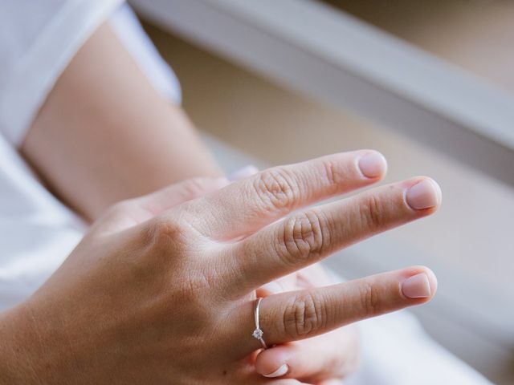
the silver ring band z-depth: 15.3 inches
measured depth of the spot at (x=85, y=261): 16.4 inches
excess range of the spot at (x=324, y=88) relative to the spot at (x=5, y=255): 3.7 inches
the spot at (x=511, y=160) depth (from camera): 20.4 inches
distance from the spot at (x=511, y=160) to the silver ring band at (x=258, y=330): 7.4 inches
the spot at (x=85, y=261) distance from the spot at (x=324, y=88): 8.3 inches
